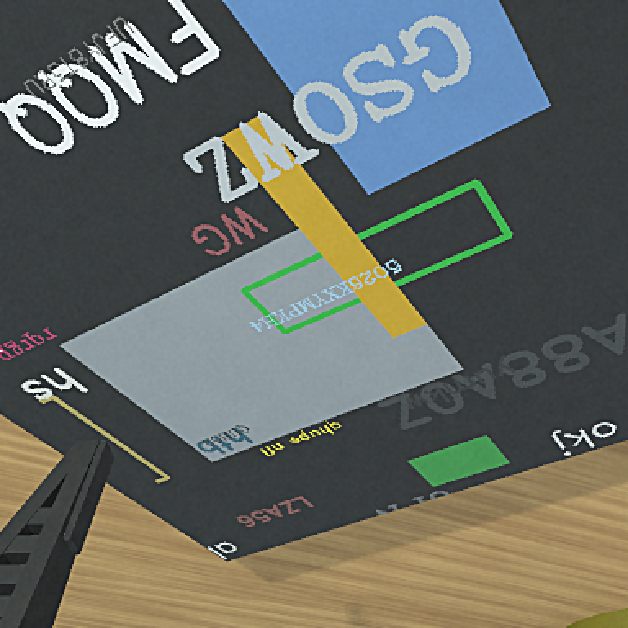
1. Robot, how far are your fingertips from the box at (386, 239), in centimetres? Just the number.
6.2
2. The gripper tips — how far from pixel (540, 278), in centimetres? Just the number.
6.9
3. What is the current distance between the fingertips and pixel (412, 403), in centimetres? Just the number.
8.9
